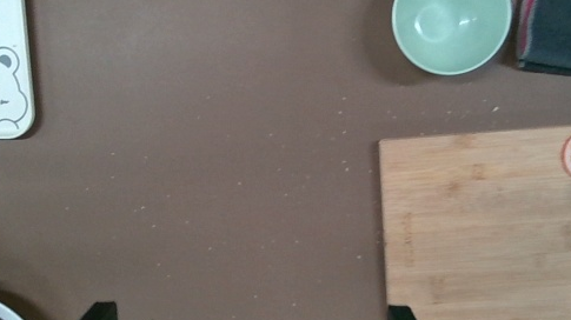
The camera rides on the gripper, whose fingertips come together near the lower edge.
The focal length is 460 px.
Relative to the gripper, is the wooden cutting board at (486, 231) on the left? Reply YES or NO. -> NO.
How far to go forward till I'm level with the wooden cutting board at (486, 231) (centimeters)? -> 36.1 centimeters or so.
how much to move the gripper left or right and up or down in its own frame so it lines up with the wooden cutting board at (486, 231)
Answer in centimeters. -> You'd move 24.9 centimeters right and 7.8 centimeters down.
